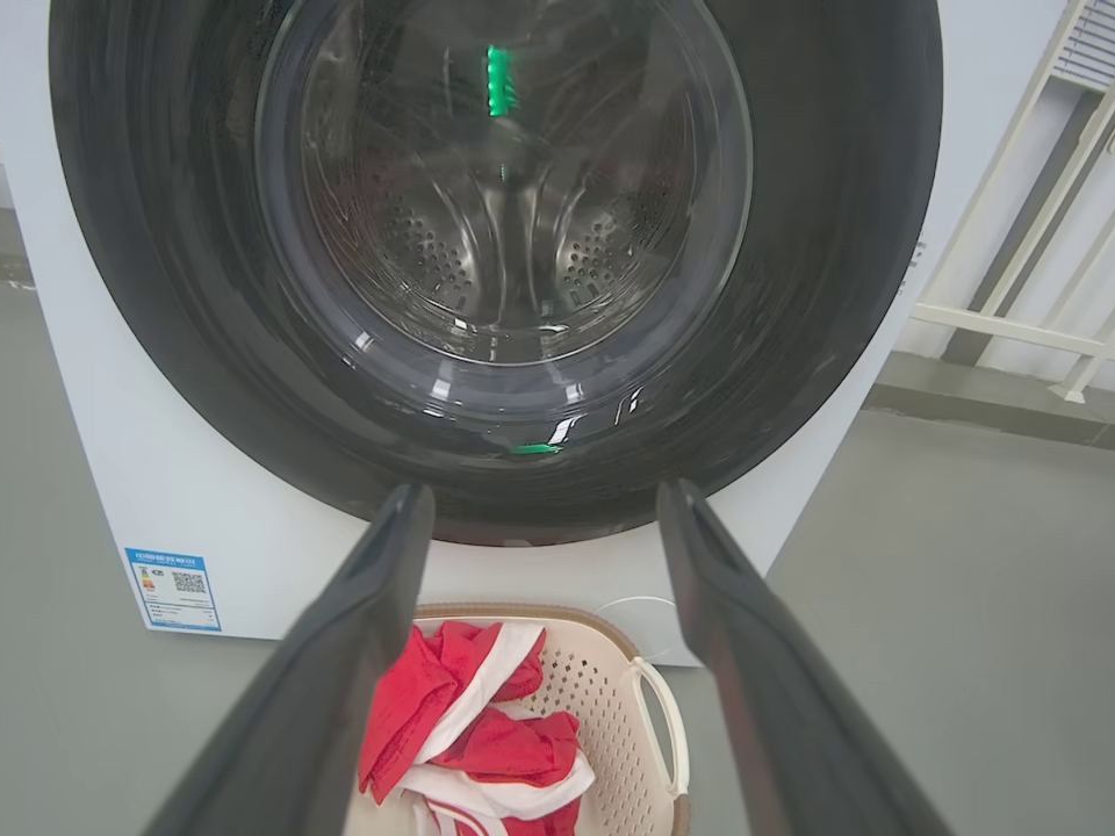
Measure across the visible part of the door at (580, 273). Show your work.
Physical size ≈ 48.9 cm
Opposite edges: (101, 273), (904, 273)
Size in the image = 904 - 101 = 803 px
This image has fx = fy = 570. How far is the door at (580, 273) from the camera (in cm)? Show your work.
Distance = focal length · physical size / size in the image = 570 · 48.9 / 803 = 34.7 cm
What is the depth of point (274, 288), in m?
0.37
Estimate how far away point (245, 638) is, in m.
0.59
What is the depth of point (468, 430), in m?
0.42
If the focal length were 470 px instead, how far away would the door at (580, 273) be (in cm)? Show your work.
Distance = focal length · physical size / size in the image = 470 · 48.9 / 803 = 28.6 cm
